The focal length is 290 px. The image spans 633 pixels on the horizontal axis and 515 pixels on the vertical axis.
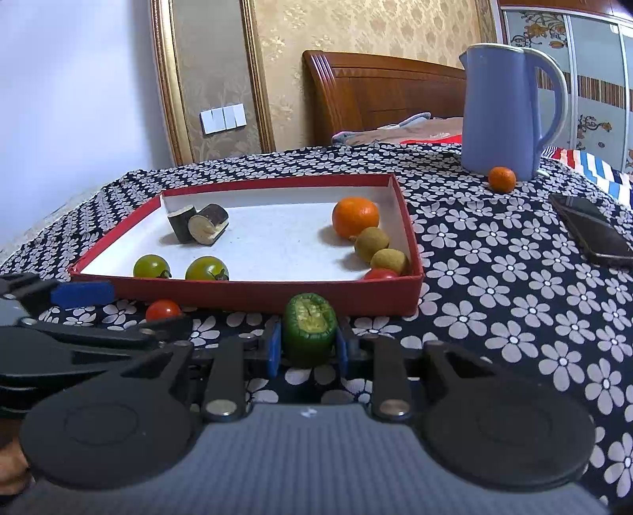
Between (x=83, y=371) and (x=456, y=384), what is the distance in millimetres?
122

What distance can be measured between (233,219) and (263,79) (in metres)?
0.961

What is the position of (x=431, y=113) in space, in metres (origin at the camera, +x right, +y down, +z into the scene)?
(0.753, -0.836, 1.548)

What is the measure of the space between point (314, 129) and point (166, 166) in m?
0.685

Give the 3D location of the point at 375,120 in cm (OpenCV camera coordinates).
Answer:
(33.7, -64.2, 133.4)

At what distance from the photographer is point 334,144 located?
3.942 feet

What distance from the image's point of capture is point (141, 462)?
3.6cm

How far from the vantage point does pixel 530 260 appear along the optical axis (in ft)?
0.700

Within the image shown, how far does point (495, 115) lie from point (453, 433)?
19.75 inches

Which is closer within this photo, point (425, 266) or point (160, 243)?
point (425, 266)

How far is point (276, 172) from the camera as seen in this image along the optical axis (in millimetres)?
521

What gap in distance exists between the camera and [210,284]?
0.191 metres

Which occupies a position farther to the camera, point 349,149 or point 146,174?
point 146,174

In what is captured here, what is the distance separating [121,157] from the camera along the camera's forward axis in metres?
0.932

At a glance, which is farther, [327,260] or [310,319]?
[327,260]

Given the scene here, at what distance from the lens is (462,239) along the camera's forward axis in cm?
25.5

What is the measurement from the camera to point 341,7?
112.6 centimetres
